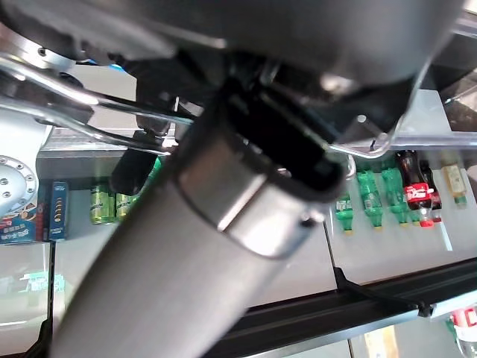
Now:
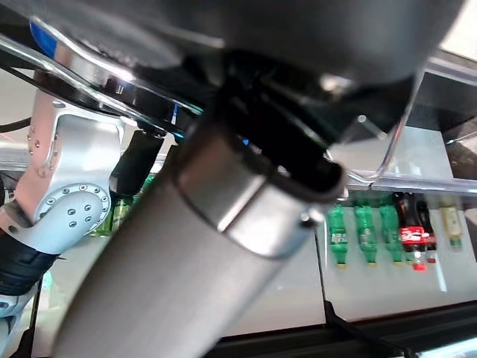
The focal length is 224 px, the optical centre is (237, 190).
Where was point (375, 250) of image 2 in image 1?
[380, 213]
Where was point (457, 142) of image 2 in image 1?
[454, 100]
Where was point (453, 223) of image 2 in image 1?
[456, 180]
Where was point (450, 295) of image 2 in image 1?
[456, 253]
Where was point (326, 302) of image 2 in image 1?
[335, 268]
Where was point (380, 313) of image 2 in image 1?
[390, 275]
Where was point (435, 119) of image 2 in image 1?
[431, 78]
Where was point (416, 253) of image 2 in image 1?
[422, 210]
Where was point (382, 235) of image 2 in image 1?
[386, 198]
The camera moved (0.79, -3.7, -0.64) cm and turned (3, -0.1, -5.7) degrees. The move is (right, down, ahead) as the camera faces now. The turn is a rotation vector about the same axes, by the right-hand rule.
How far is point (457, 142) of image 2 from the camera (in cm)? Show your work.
Same point in image 1: (454, 100)
Lens distortion: too large to triangulate
Depth by eye ≈ 123.0 cm
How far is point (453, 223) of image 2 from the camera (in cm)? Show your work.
Same point in image 1: (456, 180)
Lens distortion: small
Without the rotation = (456, 180) rotated by (-3, 0.1, 5.7) degrees = (456, 214)
Parallax in y = 214 - 223 = -9 px, too small to triangulate
Depth by eye ≈ 93.4 cm
